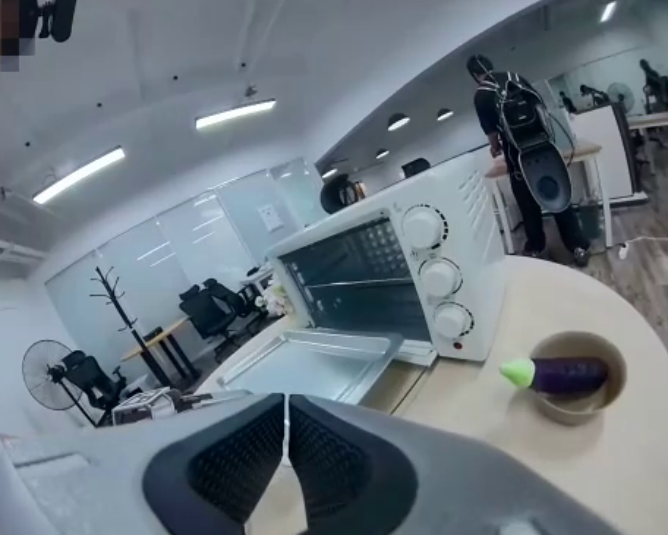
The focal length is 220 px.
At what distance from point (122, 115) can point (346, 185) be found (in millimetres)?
3527

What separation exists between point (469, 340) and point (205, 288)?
3628 mm

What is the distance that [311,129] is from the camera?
13.963 ft

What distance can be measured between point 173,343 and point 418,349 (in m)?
3.165

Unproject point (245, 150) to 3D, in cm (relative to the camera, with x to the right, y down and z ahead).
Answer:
(-169.2, -242.1, 401.0)

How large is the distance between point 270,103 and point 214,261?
8.957 feet

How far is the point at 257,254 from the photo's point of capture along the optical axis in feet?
12.649

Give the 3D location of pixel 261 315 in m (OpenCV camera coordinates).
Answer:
(-1.152, 0.776, 3.361)

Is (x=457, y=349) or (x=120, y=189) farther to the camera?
(x=120, y=189)

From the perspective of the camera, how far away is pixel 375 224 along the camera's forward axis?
12.20 inches

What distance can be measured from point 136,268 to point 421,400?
13.215 feet

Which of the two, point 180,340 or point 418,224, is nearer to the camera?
point 418,224

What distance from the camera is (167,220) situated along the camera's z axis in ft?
10.055

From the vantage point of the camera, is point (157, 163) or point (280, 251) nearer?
point (280, 251)

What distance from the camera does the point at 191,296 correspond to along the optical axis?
9.668ft

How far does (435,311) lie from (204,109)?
14.042ft

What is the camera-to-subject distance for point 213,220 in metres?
3.510

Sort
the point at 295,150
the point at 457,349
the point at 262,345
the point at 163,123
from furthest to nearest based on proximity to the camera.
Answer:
the point at 295,150, the point at 163,123, the point at 262,345, the point at 457,349

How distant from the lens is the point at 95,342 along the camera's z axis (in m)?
2.089

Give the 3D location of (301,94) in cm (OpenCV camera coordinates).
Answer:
(-47.8, -328.3, 365.6)

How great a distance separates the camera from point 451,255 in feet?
0.803

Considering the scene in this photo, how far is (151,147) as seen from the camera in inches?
107.75

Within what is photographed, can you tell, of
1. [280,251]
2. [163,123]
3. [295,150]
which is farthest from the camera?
[295,150]
